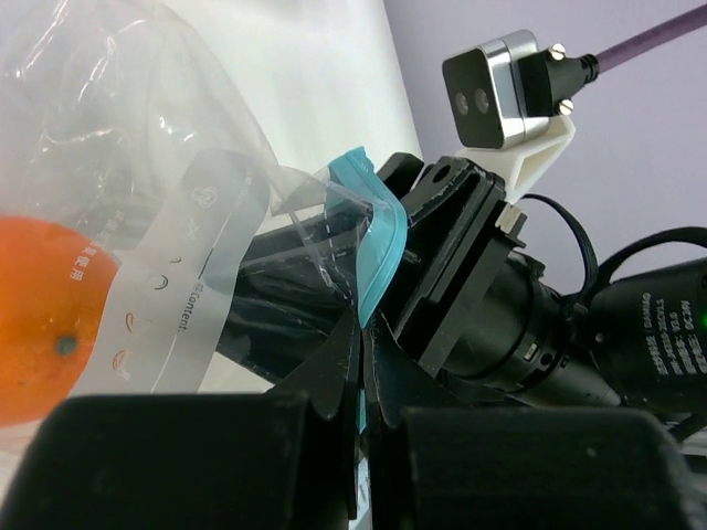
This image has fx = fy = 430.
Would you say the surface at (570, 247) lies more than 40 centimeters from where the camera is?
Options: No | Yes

Yes

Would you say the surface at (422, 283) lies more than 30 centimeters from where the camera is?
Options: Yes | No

No

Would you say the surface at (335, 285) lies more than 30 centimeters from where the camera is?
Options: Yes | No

No

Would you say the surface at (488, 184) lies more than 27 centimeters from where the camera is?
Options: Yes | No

No

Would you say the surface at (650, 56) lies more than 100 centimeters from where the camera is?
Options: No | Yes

No

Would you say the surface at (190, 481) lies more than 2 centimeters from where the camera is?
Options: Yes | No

Yes

